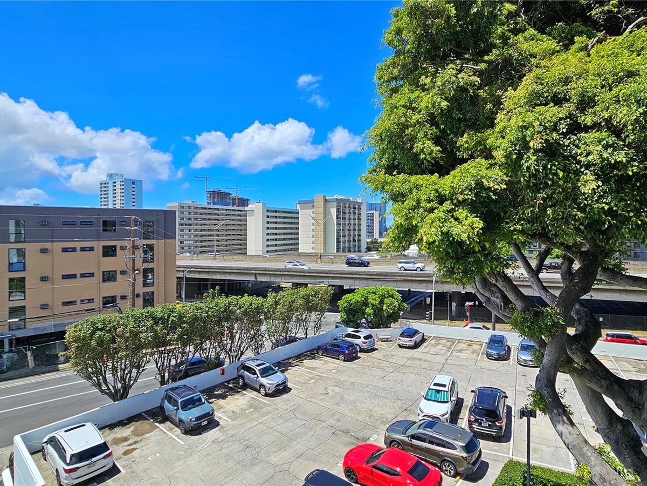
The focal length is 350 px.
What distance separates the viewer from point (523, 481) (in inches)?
367

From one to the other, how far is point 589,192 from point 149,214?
134 ft

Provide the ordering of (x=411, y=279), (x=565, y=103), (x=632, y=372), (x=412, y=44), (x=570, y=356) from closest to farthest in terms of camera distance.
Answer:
(x=565, y=103), (x=570, y=356), (x=412, y=44), (x=632, y=372), (x=411, y=279)

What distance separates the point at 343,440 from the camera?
1347 cm

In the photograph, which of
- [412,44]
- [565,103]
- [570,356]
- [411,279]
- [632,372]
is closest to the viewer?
[565,103]

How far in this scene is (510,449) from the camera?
12.2 metres

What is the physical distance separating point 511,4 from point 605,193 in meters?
5.15

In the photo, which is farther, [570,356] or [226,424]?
[226,424]

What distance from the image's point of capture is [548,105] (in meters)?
4.97

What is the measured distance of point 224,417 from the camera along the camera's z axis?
1634 centimetres

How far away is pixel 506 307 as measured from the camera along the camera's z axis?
734cm

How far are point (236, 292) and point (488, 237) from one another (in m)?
56.7

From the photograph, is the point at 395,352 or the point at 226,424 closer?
the point at 226,424

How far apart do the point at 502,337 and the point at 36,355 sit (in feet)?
118

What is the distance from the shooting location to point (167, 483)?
38.9ft

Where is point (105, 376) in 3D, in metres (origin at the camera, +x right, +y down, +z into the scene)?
(-10.30, 6.40, 18.31)

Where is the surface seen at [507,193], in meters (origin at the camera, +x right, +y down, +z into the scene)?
(3.22, -0.87, 5.86)

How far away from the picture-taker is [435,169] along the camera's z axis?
727cm

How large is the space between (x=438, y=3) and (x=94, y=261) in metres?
37.9

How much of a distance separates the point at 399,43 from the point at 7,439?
22.2 m

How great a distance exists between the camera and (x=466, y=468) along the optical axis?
417 inches

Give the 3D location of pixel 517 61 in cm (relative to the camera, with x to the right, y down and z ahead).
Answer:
(369, -343, 633)

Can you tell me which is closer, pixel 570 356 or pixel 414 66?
pixel 570 356
